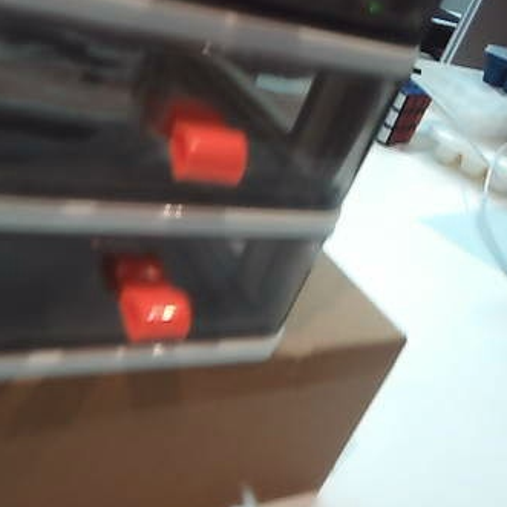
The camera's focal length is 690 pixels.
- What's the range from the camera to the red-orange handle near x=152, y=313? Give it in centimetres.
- 19.1 centimetres.
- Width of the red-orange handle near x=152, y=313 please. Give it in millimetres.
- Best guess: 20 millimetres.
